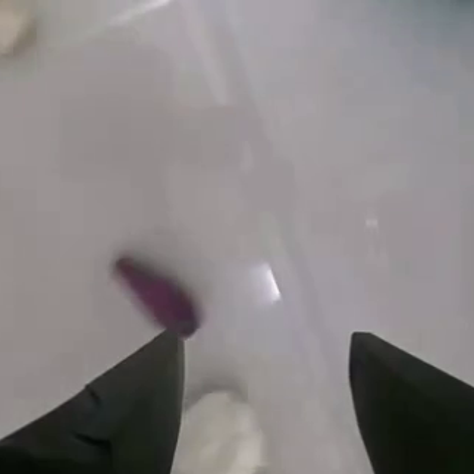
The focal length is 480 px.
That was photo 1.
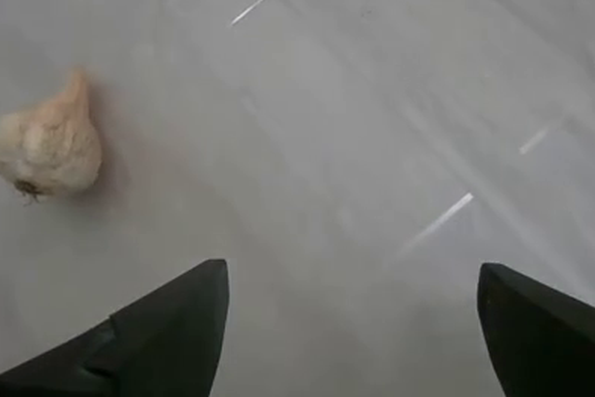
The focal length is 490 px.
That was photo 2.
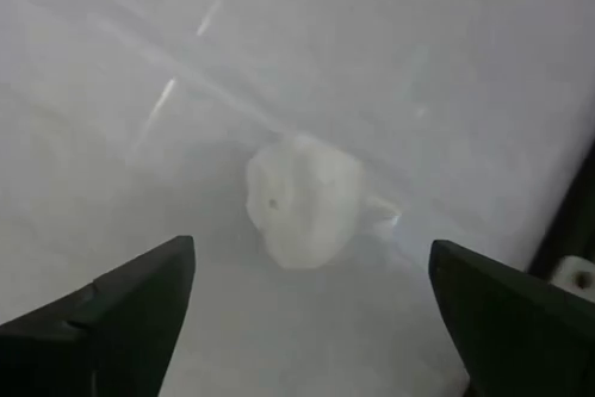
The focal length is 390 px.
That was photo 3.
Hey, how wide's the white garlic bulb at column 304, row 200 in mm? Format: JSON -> {"answer_mm": 65}
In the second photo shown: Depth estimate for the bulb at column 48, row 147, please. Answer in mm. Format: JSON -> {"answer_mm": 184}
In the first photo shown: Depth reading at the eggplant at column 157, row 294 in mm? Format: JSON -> {"answer_mm": 253}
